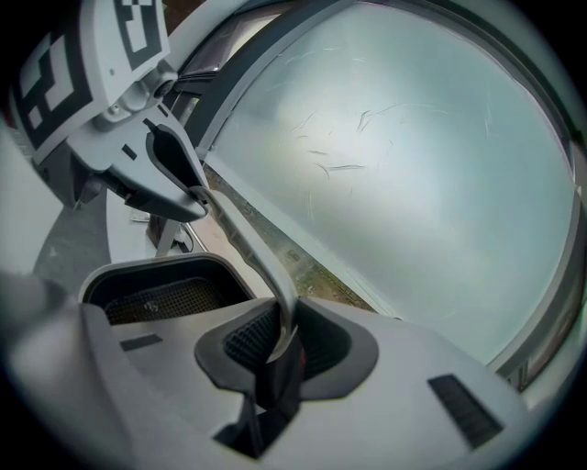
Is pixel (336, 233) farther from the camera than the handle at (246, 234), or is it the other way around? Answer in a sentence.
As for pixel (336, 233) and the handle at (246, 234), the farther away is pixel (336, 233).

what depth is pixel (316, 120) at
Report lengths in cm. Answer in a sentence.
The camera is separated from pixel (316, 120) by 31.6cm.

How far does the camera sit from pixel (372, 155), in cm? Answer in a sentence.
Pixel (372, 155) has a depth from the camera of 27.9cm.

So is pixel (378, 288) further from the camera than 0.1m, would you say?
yes

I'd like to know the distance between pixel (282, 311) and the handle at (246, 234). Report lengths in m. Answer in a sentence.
A straight line from pixel (282, 311) to the handle at (246, 234) would be 0.068m long.

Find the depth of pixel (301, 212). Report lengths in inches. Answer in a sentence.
The distance between the lens and pixel (301, 212) is 14.4in.

